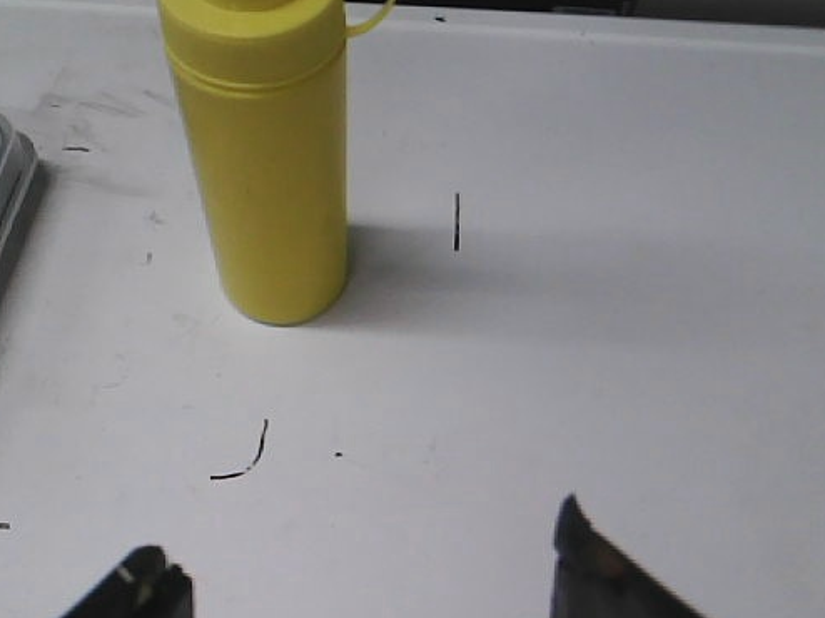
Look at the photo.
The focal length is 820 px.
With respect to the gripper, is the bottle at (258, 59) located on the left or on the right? left
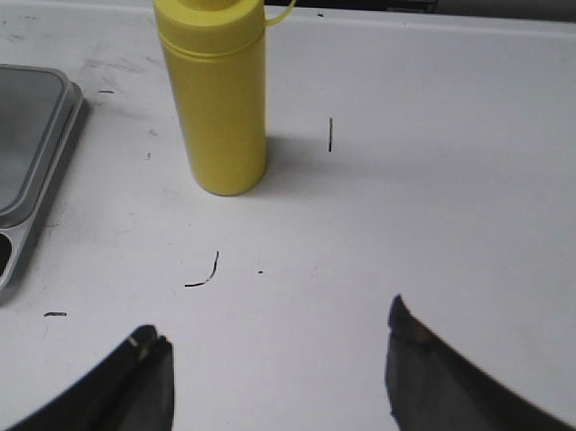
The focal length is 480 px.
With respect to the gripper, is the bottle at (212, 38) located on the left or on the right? left
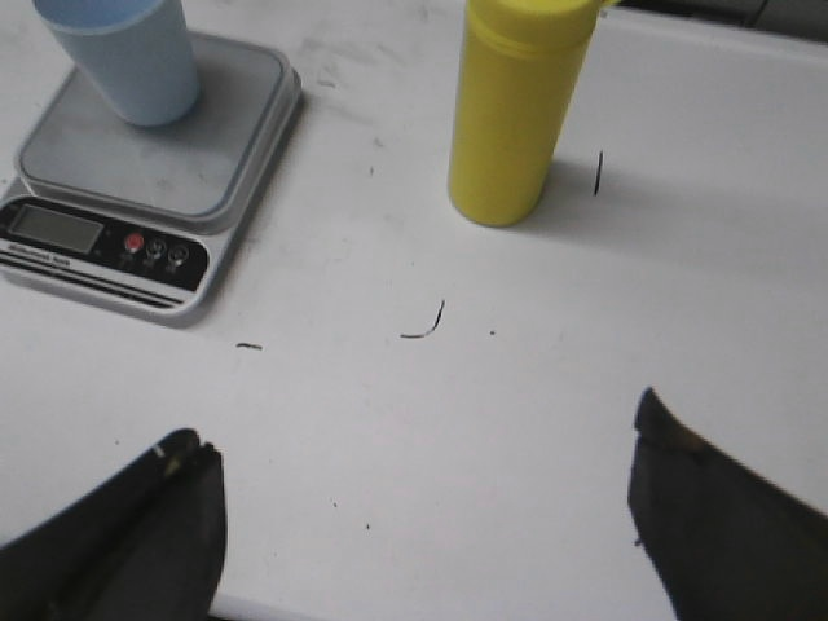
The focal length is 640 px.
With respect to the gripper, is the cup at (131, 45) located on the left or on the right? left
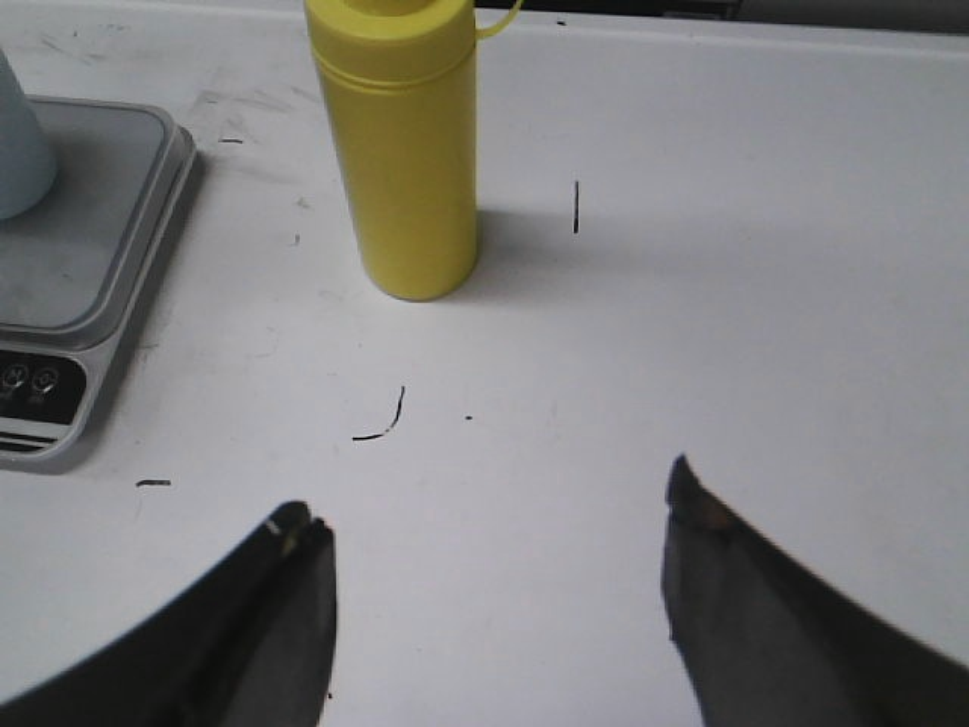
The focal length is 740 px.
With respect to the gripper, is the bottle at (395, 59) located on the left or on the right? left
